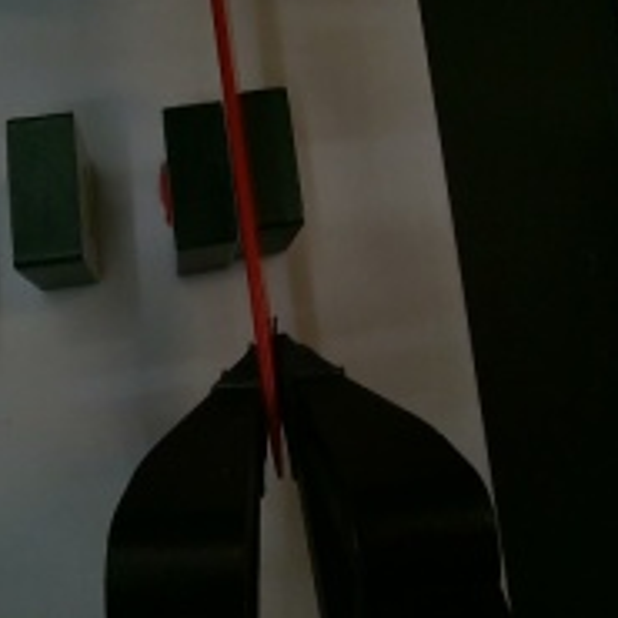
spatial distance point (419, 81) to point (345, 35) (inches):
1.3
point (115, 362) distance from point (195, 305) (inches):
1.2
nearest pick (point (115, 362), point (345, 35)):
point (115, 362)
depth reading for point (5, 606) (inches):
6.3
point (419, 81) compared to point (195, 305), nearer:
point (195, 305)
